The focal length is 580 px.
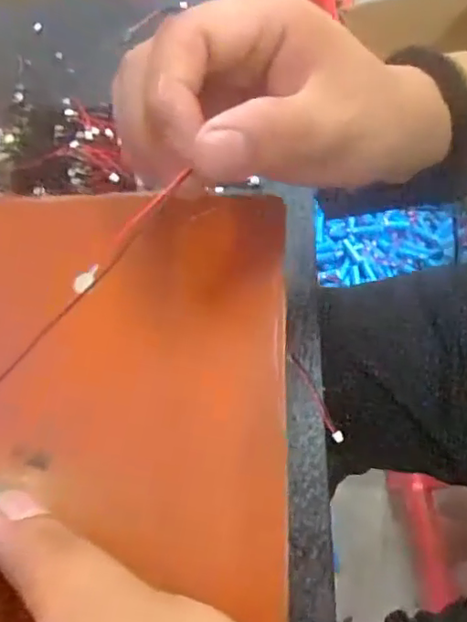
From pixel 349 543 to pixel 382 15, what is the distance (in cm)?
91.1

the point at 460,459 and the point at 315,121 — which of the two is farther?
the point at 460,459

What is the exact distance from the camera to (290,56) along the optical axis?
189 mm

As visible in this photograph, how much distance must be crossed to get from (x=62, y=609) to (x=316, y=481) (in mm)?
181

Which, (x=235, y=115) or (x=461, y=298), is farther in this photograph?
(x=461, y=298)

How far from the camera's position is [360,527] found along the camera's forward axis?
0.914 metres

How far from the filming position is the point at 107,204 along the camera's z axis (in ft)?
0.843

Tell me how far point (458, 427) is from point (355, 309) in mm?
128

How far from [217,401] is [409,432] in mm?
278

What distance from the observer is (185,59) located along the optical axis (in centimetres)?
17.3

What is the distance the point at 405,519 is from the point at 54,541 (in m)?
0.844

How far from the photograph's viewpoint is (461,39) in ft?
3.567

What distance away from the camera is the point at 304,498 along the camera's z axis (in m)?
0.314

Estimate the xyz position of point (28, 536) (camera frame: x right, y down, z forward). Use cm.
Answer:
(-5.7, 6.3, 17.8)

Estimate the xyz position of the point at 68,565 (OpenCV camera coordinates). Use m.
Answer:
(-0.044, 0.068, 0.170)

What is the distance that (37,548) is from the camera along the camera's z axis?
6.88 inches

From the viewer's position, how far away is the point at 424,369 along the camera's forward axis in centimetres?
48.7

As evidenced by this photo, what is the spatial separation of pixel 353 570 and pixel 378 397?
50.5 cm

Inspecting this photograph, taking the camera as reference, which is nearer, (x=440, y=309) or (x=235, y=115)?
(x=235, y=115)

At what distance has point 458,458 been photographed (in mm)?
467

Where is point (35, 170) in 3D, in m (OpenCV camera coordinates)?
(-0.126, -0.092, 0.380)
